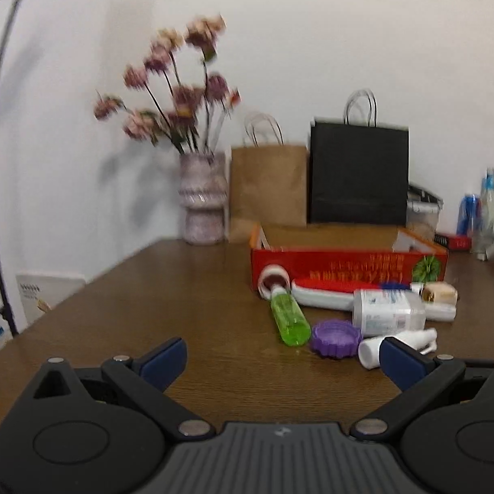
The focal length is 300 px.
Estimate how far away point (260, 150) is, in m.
0.766
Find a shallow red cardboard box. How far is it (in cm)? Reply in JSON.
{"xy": [322, 252], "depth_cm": 44.6}
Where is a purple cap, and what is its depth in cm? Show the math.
Position in the image: (336, 339)
Edges: (311, 335), (359, 342)
Apparent size = √((359 − 311)² + (342 − 335)²) = 49 px
True size ≈ 5.0 cm
Depth = focal length × true size / apparent size = 300 × 5.0 / 49 = 30.6 cm
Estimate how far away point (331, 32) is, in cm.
69.8
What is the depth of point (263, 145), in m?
0.763
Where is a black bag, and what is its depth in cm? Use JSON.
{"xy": [358, 169], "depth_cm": 71.9}
